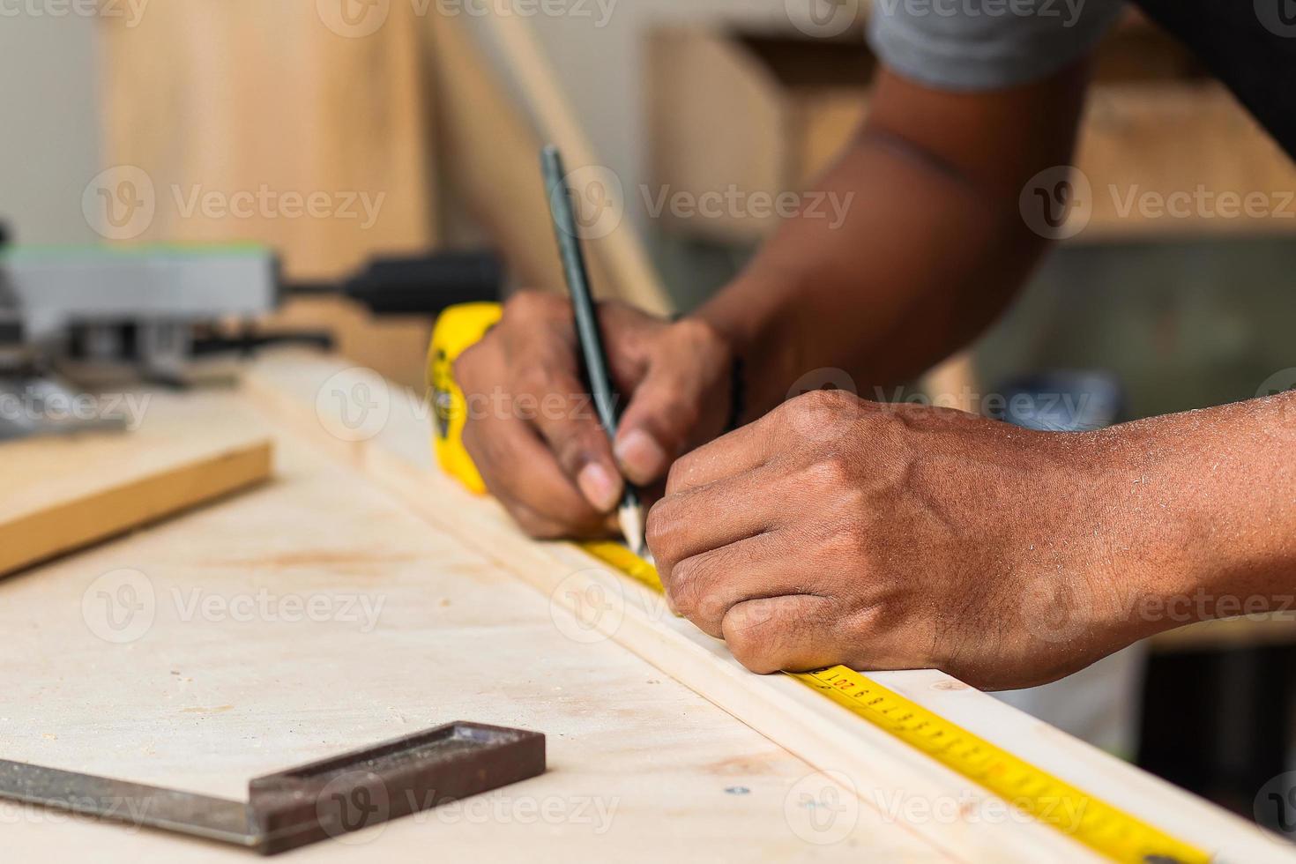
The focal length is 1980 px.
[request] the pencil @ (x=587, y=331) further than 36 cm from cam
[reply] Yes
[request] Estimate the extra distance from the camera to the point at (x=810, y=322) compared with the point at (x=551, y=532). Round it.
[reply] 11 cm
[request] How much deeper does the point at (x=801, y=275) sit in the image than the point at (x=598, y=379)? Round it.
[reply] 10 cm
